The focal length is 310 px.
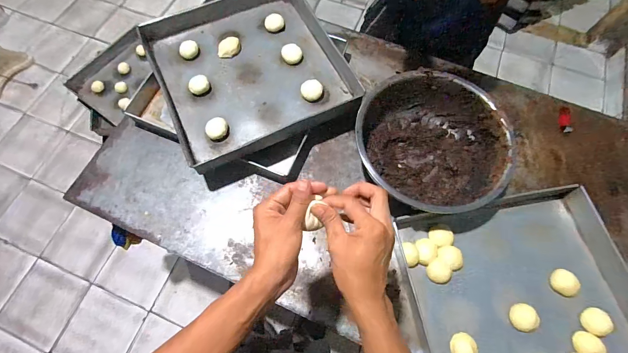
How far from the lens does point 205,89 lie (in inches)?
30.38

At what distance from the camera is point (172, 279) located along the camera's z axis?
136.9 cm

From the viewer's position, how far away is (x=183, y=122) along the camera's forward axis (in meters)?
0.74

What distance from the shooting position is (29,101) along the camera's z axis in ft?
5.09

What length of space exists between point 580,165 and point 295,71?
0.79m

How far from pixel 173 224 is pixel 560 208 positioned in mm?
941

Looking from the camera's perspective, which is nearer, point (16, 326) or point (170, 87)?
point (170, 87)

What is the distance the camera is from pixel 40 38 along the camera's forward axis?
1776 millimetres

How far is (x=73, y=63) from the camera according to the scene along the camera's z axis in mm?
1695

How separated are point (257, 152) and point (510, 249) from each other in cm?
65.5

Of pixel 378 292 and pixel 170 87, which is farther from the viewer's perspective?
pixel 170 87

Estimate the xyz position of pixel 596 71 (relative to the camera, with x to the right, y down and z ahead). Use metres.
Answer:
(1.612, -0.600, 1.816)

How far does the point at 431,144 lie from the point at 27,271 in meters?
1.72

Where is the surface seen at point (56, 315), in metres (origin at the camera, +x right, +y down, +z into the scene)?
(-1.111, 0.598, 1.271)

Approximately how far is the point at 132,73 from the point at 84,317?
3.646 ft

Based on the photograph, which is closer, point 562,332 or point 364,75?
point 562,332

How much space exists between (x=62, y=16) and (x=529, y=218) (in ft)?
8.49

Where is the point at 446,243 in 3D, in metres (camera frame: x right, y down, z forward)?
(0.304, 0.155, 0.717)

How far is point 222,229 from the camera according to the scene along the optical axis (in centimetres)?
71.9

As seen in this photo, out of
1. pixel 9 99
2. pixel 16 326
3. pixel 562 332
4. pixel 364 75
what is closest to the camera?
pixel 562 332

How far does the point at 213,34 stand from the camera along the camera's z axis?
824 mm

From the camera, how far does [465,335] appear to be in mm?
650

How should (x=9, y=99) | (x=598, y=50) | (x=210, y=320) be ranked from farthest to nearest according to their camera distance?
(x=598, y=50)
(x=9, y=99)
(x=210, y=320)
